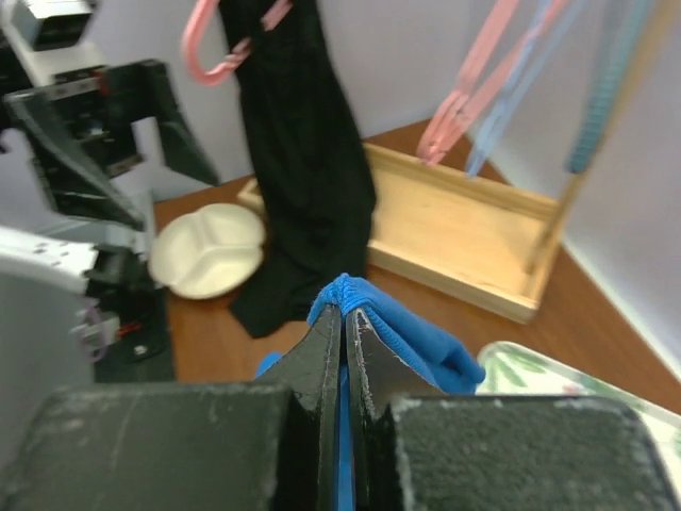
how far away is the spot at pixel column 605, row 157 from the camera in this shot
About 65.3 centimetres.
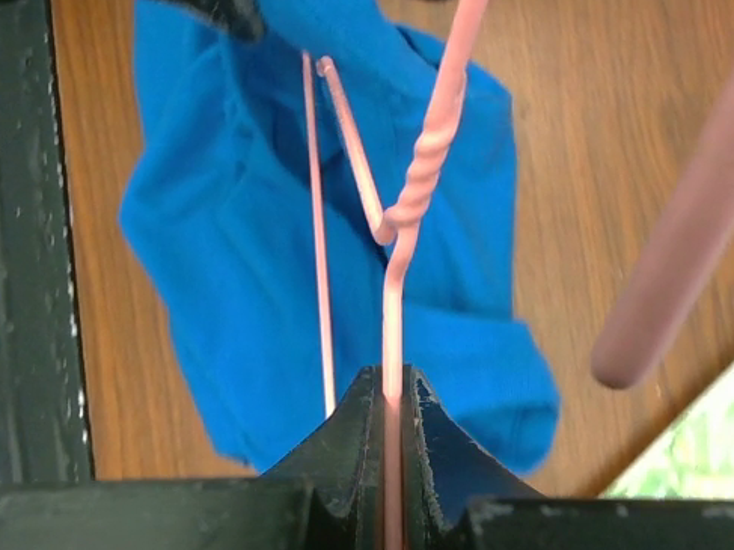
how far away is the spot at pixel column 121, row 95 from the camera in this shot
About 37.6 centimetres.
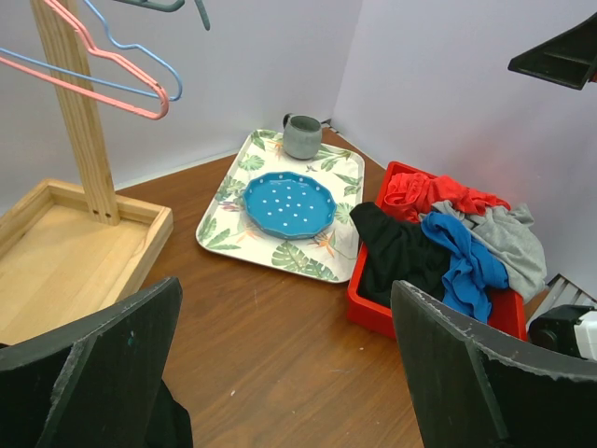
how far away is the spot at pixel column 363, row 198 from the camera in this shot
About 86.9 centimetres.
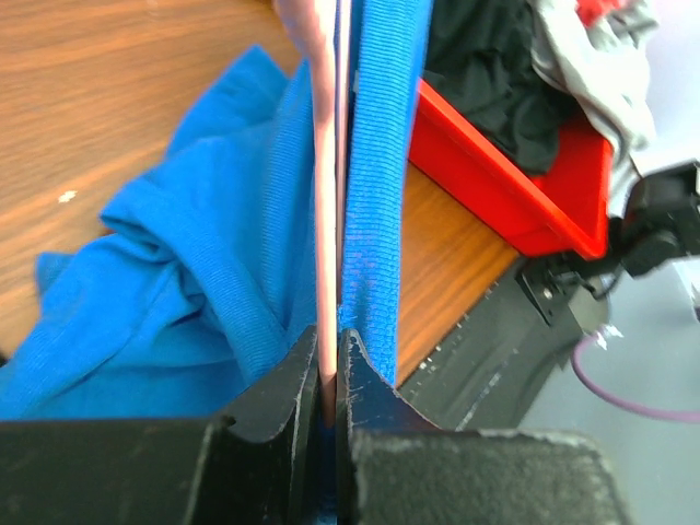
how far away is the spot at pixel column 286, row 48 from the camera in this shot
About 34.7 centimetres.
